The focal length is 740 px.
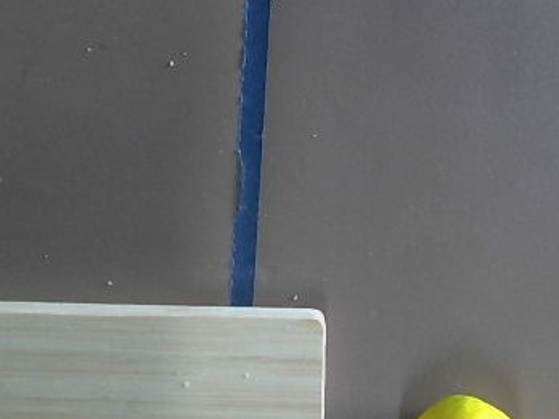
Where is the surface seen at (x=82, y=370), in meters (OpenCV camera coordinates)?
(-0.079, 0.065, 0.310)

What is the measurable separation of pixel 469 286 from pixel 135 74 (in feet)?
0.544

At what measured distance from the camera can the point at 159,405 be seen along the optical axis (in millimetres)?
311

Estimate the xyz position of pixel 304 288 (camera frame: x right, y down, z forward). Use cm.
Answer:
(1.1, 3.3, 31.5)

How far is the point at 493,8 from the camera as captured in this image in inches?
11.72

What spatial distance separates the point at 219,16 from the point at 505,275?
16.2 centimetres

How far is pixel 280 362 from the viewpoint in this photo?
12.13 inches

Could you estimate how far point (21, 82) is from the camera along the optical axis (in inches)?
12.29

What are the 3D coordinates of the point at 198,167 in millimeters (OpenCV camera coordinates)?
(-34, -18, 312)

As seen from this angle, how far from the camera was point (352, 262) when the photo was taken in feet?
1.026

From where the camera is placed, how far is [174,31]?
30.6 cm

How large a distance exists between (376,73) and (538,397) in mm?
155

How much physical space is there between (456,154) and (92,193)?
0.503 feet

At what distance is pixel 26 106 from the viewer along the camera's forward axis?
0.313 m

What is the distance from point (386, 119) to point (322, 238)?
0.057 meters

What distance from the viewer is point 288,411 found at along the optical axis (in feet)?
1.016

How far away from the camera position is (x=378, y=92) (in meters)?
0.304

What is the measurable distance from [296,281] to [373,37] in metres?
0.107
